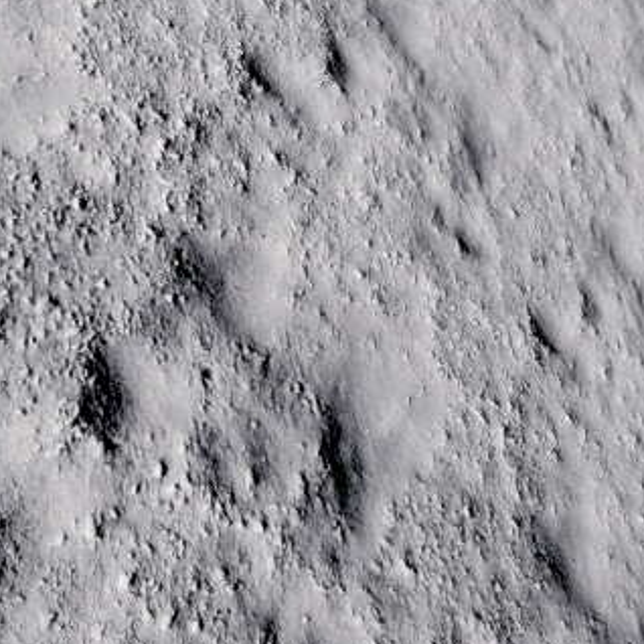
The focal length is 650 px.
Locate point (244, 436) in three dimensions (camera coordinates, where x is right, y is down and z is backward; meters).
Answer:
(-0.58, 0.79, -4.88)

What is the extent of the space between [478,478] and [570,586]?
1334 mm

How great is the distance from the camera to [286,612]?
186 inches

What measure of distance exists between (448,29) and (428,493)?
553 centimetres

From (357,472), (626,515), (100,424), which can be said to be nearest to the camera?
(100,424)

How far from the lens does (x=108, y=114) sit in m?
4.87

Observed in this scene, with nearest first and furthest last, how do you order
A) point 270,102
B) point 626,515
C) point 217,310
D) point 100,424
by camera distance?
point 100,424
point 217,310
point 270,102
point 626,515

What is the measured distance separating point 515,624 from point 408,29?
6143 mm

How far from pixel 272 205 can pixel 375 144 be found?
62.2 inches

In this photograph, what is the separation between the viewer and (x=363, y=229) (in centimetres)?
609

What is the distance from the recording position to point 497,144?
776cm

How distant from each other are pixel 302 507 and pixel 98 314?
2037mm

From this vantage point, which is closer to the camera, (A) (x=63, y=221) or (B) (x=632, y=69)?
(A) (x=63, y=221)

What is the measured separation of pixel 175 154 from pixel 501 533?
432 cm

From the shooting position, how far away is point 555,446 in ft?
22.5

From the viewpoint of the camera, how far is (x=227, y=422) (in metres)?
4.83

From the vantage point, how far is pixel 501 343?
22.3ft

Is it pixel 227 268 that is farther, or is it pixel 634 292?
pixel 634 292

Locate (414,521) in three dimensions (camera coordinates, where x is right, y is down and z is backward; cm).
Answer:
(73, 155, -558)

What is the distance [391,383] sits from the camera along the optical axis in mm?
5826

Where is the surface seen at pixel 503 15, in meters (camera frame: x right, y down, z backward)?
(2.53, -4.30, -8.56)

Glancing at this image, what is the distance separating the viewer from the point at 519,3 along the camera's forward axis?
29.2ft

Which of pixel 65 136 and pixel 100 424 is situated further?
pixel 65 136
